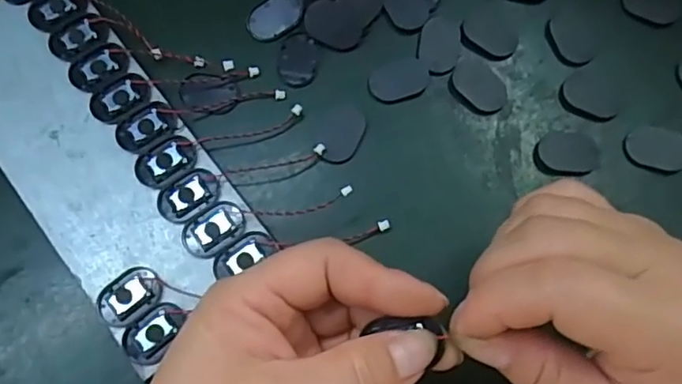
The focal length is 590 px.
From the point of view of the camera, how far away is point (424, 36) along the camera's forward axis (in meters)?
0.291

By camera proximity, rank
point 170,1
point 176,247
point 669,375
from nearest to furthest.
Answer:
point 669,375, point 176,247, point 170,1

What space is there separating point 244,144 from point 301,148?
0.090 ft

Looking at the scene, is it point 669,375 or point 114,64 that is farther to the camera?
point 114,64

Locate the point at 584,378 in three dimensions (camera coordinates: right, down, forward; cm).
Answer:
(7.6, 5.8, 18.3)

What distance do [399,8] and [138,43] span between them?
0.130 meters

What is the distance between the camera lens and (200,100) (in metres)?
0.284

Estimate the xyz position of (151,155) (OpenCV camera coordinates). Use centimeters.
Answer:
(-8.7, -1.7, 27.1)

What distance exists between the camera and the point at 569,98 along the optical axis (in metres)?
0.283

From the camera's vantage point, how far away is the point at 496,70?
28.4 centimetres

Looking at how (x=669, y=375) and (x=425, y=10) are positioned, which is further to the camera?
(x=425, y=10)

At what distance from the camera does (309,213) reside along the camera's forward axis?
0.272 meters

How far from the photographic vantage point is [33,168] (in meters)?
0.271

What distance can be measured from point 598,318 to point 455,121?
13.4 cm

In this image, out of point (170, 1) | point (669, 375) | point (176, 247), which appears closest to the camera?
point (669, 375)

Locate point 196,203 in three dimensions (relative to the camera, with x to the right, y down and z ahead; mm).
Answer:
(-65, 5, 266)

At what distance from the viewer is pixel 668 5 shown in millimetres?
297

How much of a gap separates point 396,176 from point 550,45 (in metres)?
0.103

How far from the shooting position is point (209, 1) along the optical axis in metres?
0.293

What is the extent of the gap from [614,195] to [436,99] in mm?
93

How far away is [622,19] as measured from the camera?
295 millimetres

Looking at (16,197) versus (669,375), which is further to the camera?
(16,197)

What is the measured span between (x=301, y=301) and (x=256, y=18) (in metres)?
0.162
